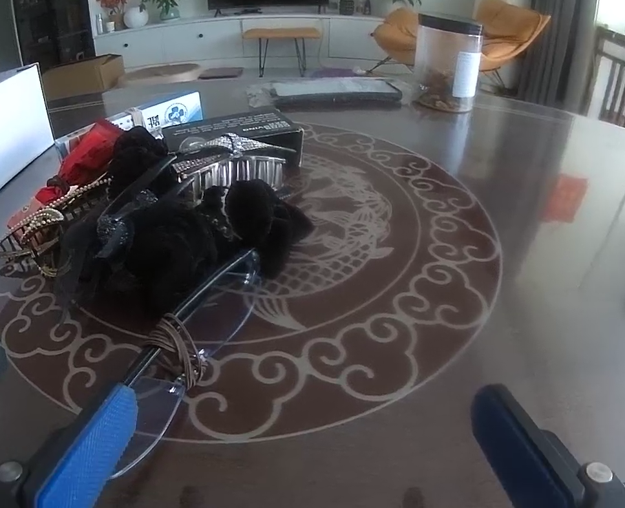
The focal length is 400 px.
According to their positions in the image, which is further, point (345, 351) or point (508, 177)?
point (508, 177)

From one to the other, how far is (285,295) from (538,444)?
0.487 ft

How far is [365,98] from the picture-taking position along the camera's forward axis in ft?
1.503

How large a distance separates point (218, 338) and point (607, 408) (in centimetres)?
19.7

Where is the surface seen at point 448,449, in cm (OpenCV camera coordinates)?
(5.5, 7.7, 13.8)

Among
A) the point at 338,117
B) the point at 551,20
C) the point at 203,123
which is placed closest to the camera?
the point at 203,123

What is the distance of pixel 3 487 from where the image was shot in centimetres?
5.0

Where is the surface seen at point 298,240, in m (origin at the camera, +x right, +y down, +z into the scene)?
(-0.008, -0.008, 0.239)

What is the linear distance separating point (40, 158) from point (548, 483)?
18.65 inches

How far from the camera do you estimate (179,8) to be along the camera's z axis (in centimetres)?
245.3

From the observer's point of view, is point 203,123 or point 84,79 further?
point 84,79

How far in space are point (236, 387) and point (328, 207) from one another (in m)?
0.147

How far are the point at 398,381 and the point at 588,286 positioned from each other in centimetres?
15.5

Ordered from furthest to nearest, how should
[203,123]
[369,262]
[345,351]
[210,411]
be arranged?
[203,123] → [369,262] → [345,351] → [210,411]

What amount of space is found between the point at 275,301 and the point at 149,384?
75 millimetres

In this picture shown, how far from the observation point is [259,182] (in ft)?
0.684

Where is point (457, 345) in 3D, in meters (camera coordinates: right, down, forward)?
(0.071, 0.044, 0.180)

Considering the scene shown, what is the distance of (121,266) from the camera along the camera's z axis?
0.608 feet

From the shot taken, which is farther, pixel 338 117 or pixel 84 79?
pixel 84 79

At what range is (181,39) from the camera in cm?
245.3

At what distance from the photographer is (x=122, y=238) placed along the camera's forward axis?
0.583ft

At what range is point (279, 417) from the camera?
0.492 feet

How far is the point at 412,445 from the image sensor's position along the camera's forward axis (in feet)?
0.461
